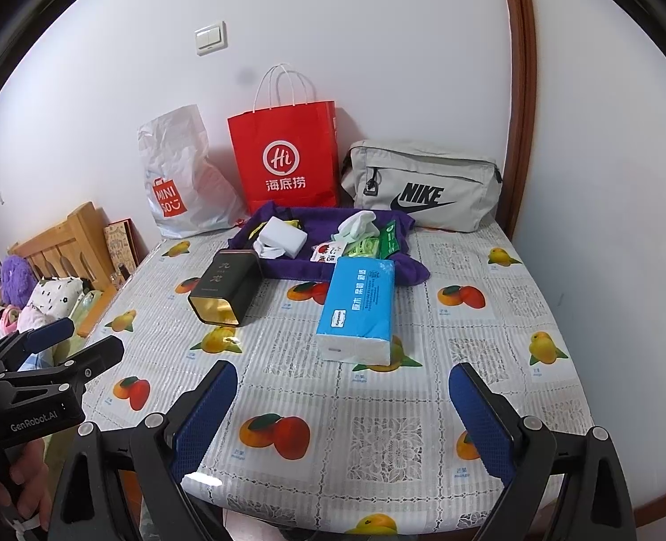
viewer distance to the spot at [543, 349] (centimeters): 30.7
how much farther the spot at [132, 232] is than the spot at [511, 426] (centimeters): 79.0
the spot at [292, 133] z distance from camera (centimeters): 54.6
